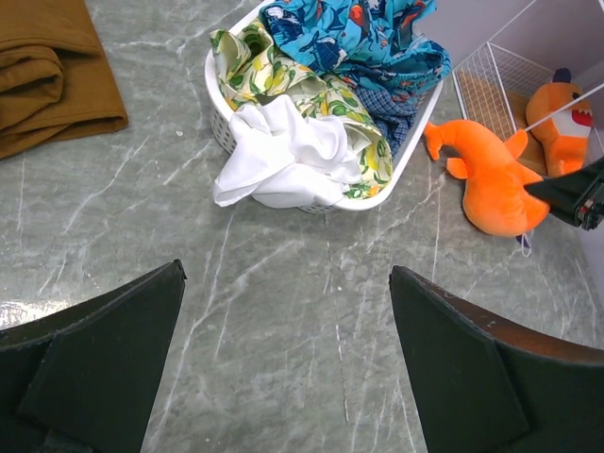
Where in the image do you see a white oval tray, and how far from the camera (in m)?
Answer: (219, 113), 0.35 m
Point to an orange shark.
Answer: (491, 180)
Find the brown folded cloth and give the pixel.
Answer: (47, 76)
